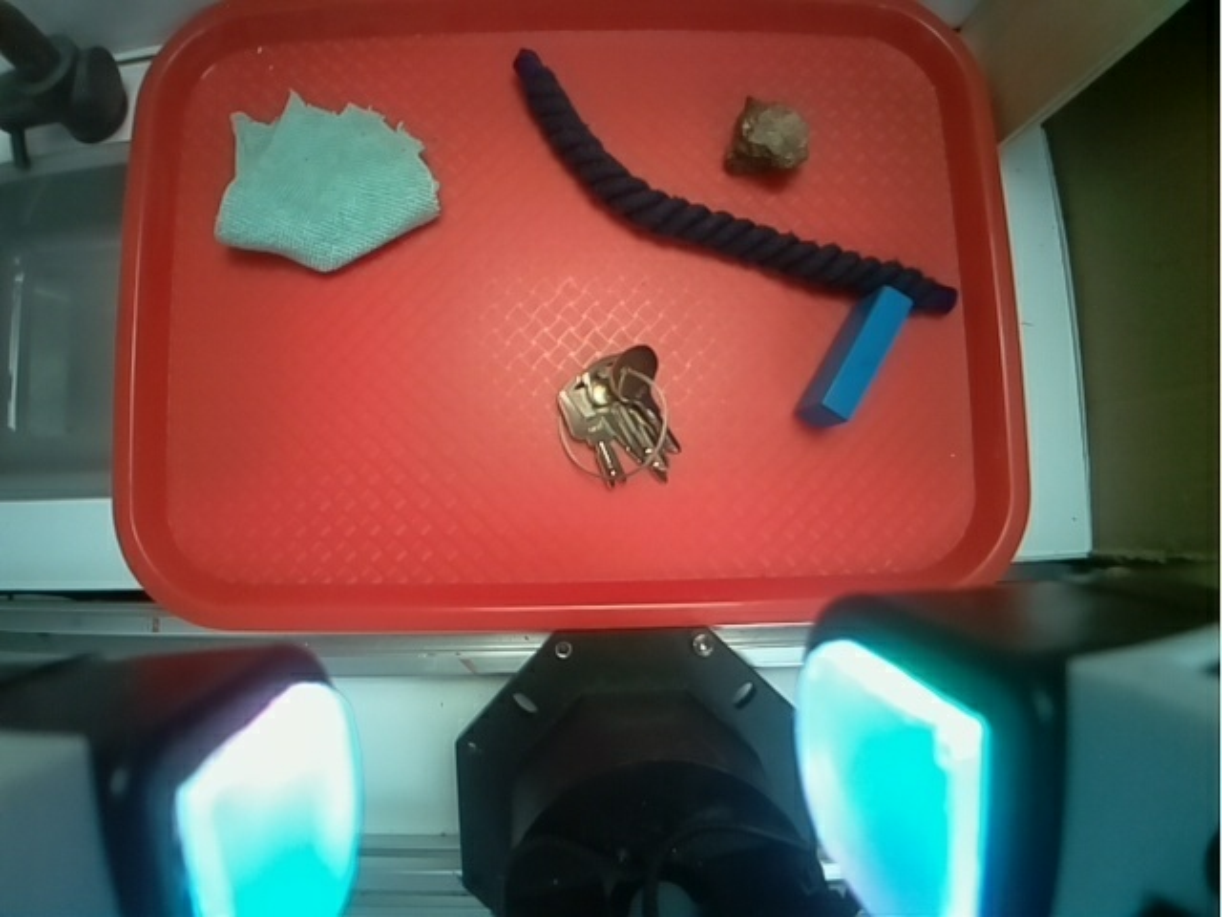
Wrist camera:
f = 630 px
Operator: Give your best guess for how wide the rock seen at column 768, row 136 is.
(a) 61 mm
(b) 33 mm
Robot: b
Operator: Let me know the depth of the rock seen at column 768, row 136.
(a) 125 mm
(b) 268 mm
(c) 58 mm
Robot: b
